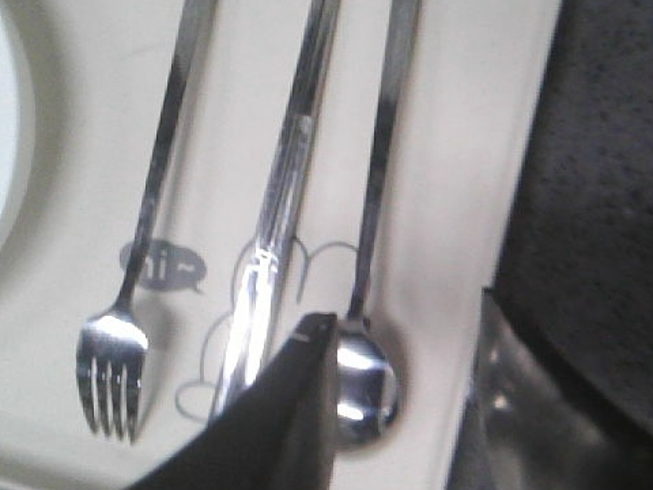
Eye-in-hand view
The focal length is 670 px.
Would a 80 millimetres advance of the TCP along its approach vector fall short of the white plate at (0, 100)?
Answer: Yes.
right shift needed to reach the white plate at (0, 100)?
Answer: No.
